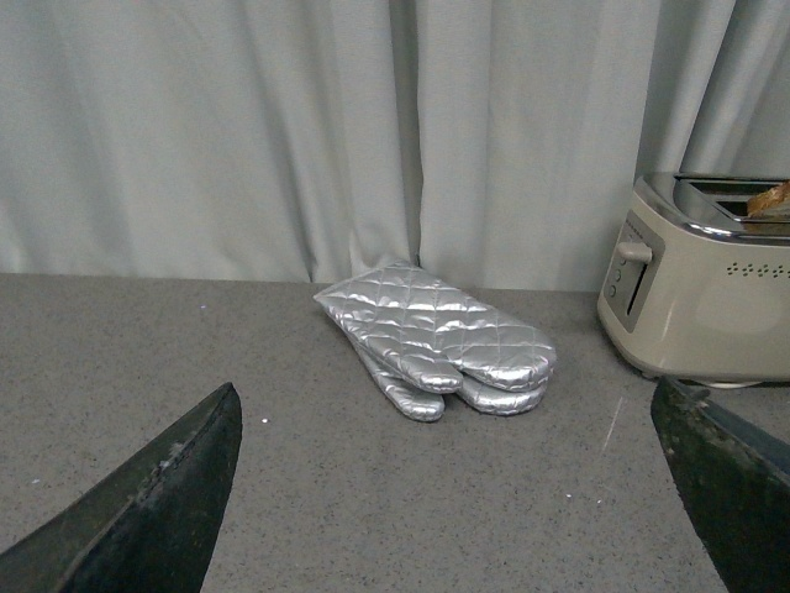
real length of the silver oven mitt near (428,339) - 28 cm
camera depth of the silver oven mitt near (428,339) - 53 cm
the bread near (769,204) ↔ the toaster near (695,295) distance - 11 cm
